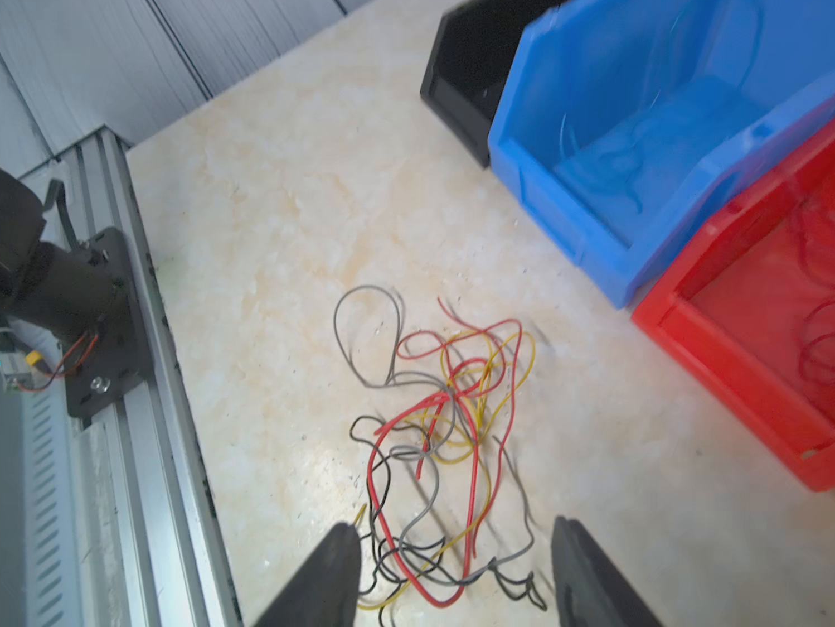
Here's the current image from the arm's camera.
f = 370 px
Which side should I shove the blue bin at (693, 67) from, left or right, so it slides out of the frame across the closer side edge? Left.
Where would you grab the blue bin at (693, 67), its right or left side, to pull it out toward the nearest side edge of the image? Right.
